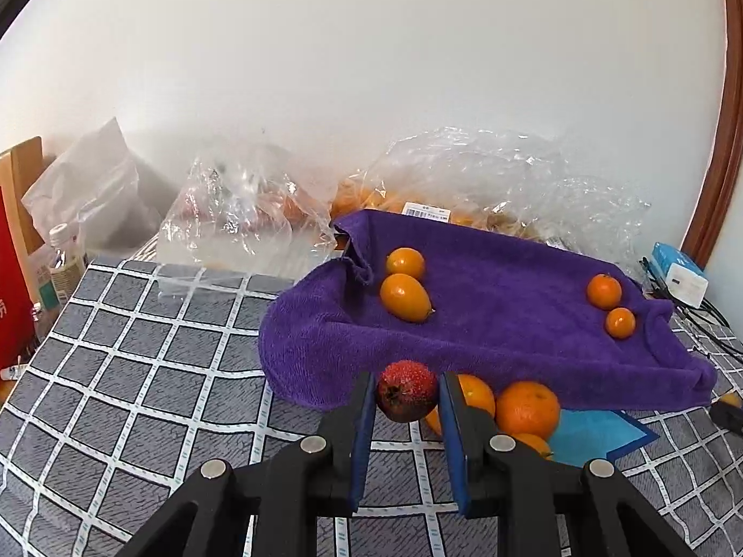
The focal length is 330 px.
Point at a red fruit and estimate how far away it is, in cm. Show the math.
Location: (406, 392)
Edge pixels: (407, 360), (407, 422)
Size in pixels = 422 - 360 = 62 px
Real size ~ 2.3 cm
Depth = focal length * real size / size in pixels = 330 * 2.3 / 62 = 12.2 cm
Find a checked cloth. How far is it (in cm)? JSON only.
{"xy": [141, 385], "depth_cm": 15.0}
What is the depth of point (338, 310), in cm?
19.4
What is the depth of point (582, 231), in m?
0.431
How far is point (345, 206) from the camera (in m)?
0.395
